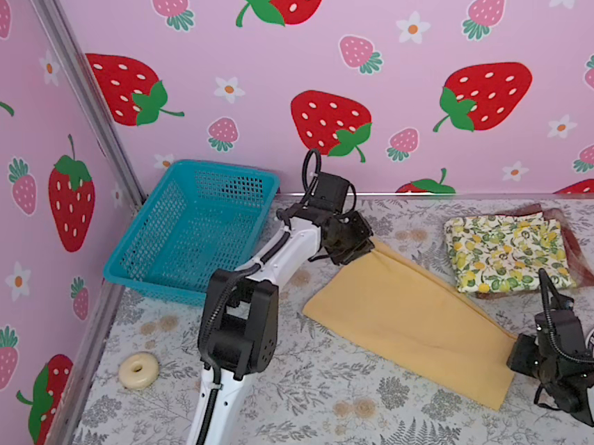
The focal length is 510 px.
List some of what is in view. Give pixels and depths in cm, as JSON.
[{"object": "red plaid skirt", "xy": [581, 274], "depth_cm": 107.4}]
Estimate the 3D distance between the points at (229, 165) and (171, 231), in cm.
20.2
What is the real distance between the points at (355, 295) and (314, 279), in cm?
11.2
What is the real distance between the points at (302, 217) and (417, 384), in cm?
37.9
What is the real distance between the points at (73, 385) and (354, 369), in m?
0.545
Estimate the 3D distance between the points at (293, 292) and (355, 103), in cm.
42.3
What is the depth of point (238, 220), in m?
1.193
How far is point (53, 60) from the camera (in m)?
0.937
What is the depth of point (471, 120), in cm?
112.0
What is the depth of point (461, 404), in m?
0.914
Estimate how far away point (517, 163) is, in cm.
121.3
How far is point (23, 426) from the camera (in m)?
0.855
